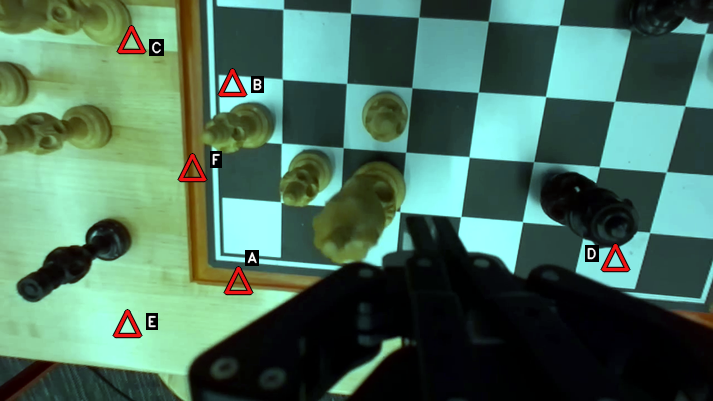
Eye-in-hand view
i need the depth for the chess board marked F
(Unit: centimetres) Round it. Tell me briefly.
28 cm.
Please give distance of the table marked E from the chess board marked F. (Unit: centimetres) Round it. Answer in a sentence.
The distance is about 15 cm.
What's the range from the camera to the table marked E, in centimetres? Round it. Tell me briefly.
Roughly 33 cm from the viewpoint.
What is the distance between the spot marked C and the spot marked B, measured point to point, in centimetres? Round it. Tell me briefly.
~8 cm
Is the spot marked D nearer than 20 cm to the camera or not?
no
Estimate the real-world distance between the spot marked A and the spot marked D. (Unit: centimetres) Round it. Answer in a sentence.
The distance is about 26 cm.
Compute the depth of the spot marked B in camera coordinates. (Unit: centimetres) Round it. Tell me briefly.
Roughly 25 cm from the viewpoint.
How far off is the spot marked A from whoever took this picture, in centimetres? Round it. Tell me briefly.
30 cm, roughly.
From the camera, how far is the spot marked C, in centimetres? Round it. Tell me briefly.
Somewhere near 27 cm.
